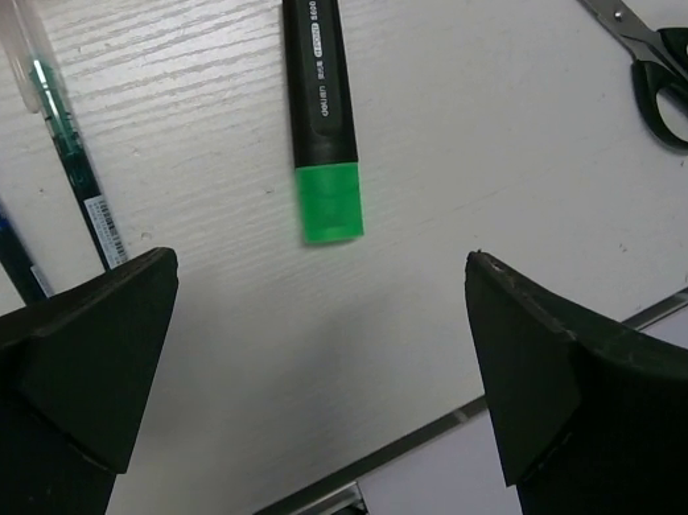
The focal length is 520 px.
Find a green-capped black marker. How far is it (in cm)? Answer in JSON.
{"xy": [316, 62], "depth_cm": 21.5}
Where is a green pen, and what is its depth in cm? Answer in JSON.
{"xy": [20, 27], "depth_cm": 19.7}
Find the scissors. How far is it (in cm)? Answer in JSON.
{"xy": [666, 71], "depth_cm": 26.9}
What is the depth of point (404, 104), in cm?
23.9
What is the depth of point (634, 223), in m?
0.277
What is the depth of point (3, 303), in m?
0.199
